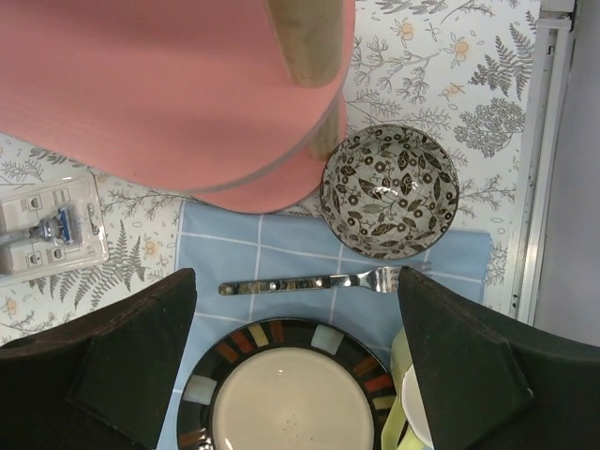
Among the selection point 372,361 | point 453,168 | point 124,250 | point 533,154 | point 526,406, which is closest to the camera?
point 526,406

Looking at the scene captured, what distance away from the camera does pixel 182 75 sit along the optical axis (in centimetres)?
19.3

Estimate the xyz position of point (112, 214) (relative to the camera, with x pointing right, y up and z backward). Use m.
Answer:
(-0.205, 0.016, -0.401)

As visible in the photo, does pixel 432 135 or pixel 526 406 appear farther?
pixel 432 135

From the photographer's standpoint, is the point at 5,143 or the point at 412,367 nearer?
the point at 412,367

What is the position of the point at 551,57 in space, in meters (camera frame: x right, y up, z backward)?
(0.255, 0.174, -0.369)

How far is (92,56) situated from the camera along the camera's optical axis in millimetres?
198

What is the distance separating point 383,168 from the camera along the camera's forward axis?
1.175ft

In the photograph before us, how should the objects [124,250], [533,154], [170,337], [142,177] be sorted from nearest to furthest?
[170,337] → [142,177] → [533,154] → [124,250]

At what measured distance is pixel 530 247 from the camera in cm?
36.7

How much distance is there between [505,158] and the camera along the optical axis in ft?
1.181

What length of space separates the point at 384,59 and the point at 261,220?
20.8 cm

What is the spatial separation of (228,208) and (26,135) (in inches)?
7.20

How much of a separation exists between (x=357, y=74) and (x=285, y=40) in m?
0.257

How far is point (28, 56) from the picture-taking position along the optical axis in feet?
0.664

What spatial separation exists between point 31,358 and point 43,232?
407 mm

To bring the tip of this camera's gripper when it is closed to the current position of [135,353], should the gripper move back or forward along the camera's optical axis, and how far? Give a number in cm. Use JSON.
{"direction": "back", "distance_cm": 5.4}

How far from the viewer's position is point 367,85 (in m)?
0.376

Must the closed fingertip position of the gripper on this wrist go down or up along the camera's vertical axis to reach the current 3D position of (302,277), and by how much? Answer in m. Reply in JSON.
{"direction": "down", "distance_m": 0.030}

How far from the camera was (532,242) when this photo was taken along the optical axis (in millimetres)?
368

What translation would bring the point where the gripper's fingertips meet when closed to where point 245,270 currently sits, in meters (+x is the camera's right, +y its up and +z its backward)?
(-0.055, -0.023, -0.229)

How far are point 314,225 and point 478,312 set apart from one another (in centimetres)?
27.1

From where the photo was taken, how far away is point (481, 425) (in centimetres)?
8.2

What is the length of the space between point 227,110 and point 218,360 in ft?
0.849

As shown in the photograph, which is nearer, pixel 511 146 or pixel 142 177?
pixel 142 177

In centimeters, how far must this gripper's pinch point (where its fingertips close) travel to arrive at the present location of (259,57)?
11.6

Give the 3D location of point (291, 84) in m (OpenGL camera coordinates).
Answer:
(-0.005, 0.073, -0.187)
